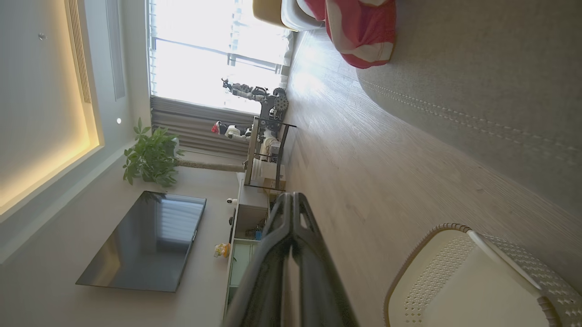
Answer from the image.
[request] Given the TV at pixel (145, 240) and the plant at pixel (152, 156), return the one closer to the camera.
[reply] The TV
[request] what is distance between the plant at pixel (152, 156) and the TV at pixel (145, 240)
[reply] 5.0 ft
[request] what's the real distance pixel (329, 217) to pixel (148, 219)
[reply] 7.2 ft
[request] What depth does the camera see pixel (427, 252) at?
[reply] 1.3 ft
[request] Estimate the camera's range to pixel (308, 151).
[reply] 6.2 ft
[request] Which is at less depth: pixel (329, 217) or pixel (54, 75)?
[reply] Pixel (329, 217)
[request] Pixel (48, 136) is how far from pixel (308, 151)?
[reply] 10.0 ft
